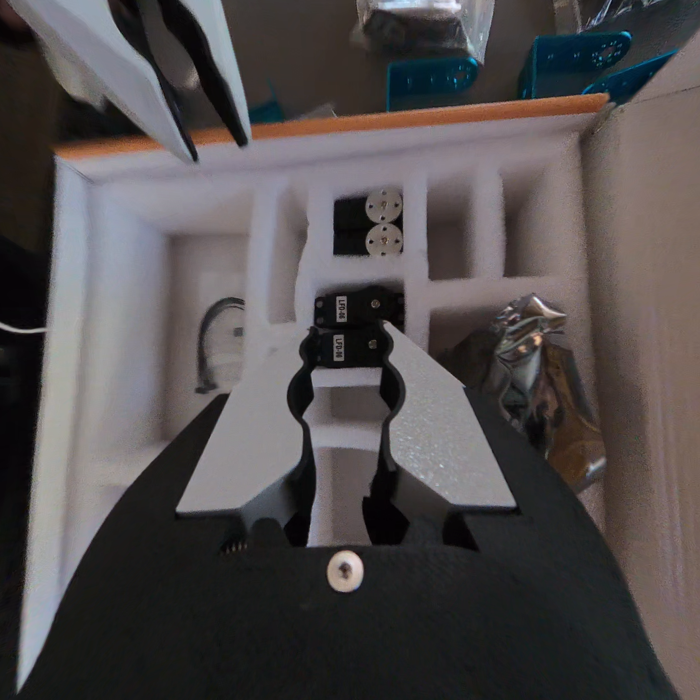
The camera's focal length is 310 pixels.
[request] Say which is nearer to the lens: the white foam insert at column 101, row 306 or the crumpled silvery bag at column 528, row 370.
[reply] The crumpled silvery bag
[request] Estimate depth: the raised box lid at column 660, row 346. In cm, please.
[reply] 13.1 centimetres
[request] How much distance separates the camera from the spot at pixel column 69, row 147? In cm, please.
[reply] 17.4 centimetres
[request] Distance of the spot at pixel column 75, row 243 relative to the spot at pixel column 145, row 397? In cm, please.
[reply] 10.2 centimetres
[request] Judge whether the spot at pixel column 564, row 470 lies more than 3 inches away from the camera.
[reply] Yes
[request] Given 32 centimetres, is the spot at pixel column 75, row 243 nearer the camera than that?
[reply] Yes
